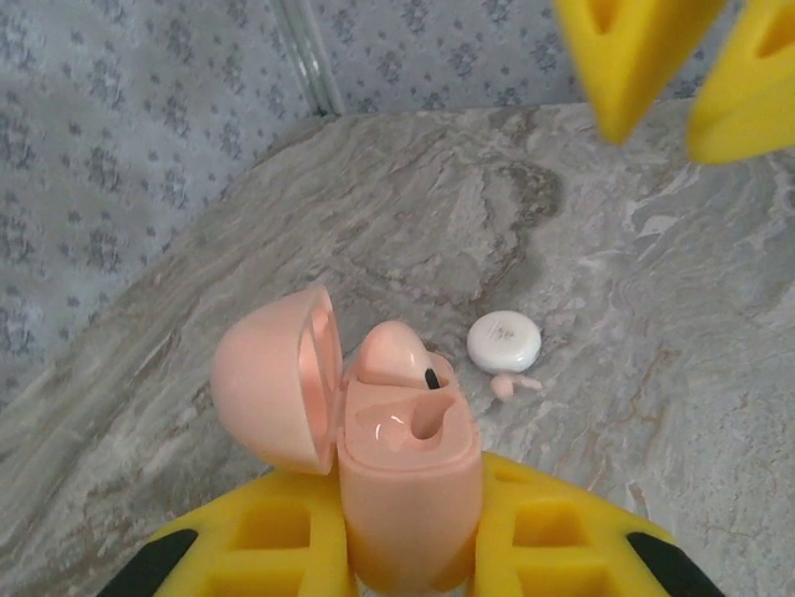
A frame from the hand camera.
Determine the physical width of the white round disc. 4.9 cm
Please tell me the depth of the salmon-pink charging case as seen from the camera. 5.9 cm
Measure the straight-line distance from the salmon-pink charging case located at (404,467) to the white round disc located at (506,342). 27.3 cm
